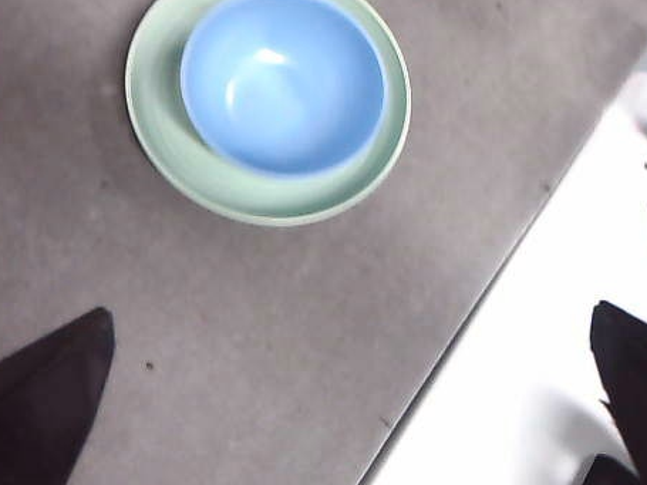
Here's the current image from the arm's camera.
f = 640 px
fingertip plane to the green plate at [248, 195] = 311 millimetres.
the blue bowl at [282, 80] forward offset from fingertips along the tool axis = 376 millimetres.
the green plate left-right relation to gripper = Left.
